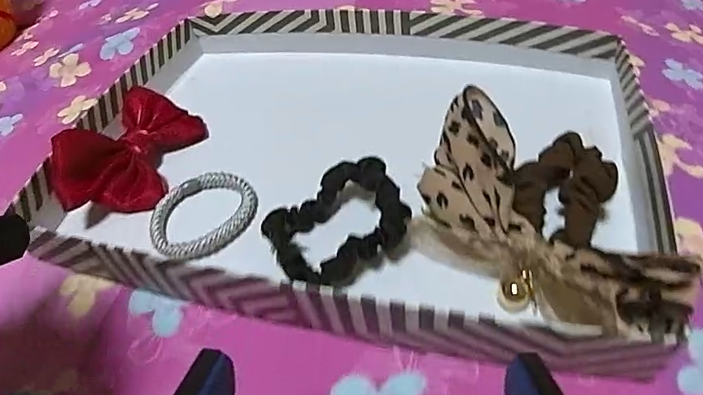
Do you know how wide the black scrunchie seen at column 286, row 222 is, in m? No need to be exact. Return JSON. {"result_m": 0.06}
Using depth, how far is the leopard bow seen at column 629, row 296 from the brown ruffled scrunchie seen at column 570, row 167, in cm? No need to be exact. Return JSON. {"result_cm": 8}
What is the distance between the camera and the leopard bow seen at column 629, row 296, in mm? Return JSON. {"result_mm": 163}
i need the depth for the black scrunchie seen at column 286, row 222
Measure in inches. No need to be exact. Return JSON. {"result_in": 9}
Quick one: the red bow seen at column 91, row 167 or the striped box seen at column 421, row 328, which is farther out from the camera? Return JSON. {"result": "red bow"}
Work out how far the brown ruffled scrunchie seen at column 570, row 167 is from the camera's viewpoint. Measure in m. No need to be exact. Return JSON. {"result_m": 0.23}
